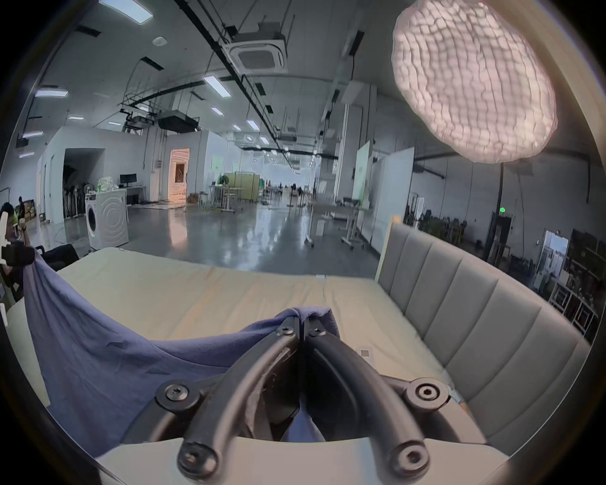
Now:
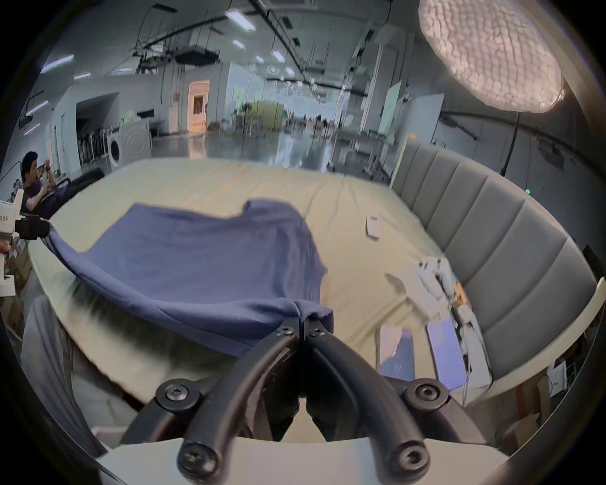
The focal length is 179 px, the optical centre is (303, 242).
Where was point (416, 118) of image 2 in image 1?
[388, 177]
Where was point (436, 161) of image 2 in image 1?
[432, 255]
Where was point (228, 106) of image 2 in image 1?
[207, 177]
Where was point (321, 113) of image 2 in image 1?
[296, 181]
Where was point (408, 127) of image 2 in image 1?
[382, 188]
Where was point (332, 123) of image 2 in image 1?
[307, 189]
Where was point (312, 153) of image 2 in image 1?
[290, 224]
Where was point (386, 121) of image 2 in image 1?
[359, 185]
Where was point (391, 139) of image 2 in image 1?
[366, 204]
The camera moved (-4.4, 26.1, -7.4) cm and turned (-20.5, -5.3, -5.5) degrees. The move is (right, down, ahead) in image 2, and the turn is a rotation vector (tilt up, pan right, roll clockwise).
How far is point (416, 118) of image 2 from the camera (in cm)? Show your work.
Same point in image 1: (388, 177)
Lens distortion: too large to triangulate
Estimated depth ≈ 218.4 cm
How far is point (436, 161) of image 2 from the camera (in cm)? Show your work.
Same point in image 1: (432, 255)
Lens distortion: too large to triangulate
Estimated depth ≈ 58.0 cm
